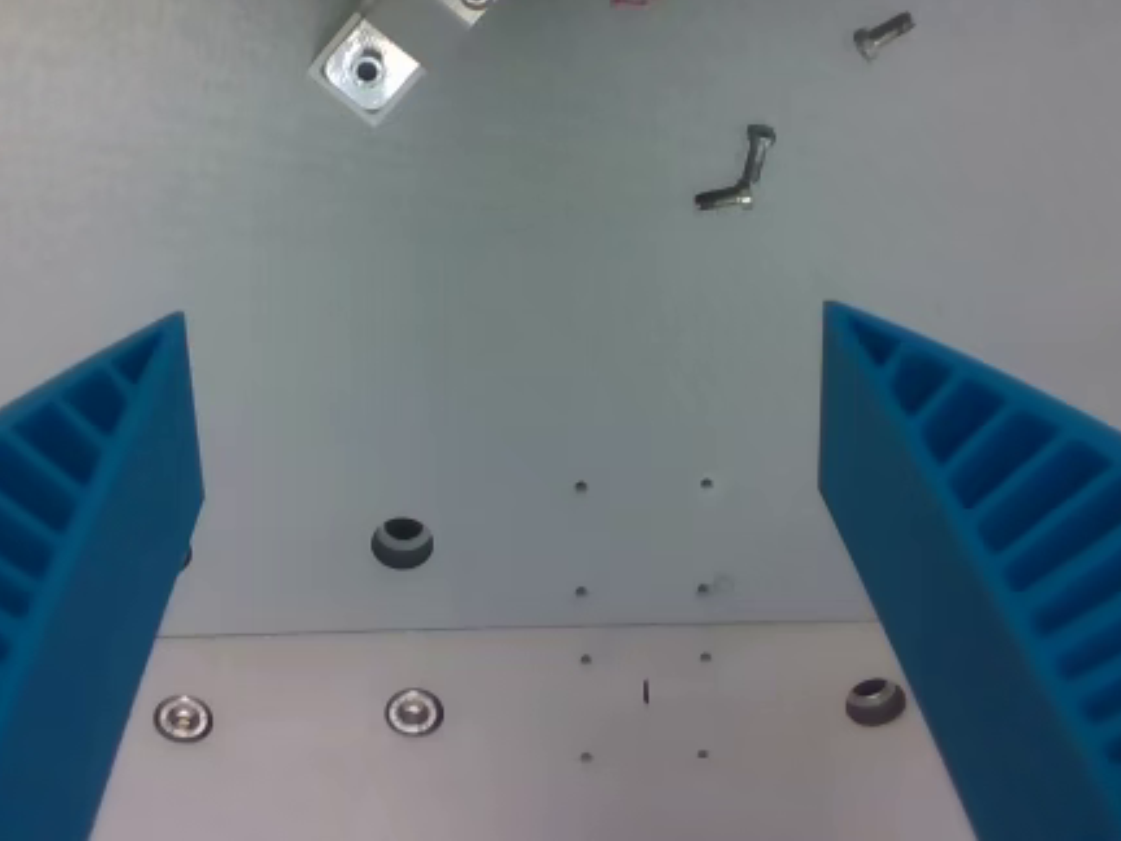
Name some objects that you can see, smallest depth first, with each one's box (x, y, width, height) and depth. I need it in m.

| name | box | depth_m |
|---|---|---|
| small metal screw | [854, 13, 62, 47] | 0.398 |
| black rubber grommet | [371, 517, 62, 54] | 0.461 |
| small metal screw | [153, 696, 60, 46] | 0.481 |
| black rubber grommet | [846, 677, 62, 50] | 0.482 |
| small metal screw | [384, 688, 60, 49] | 0.482 |

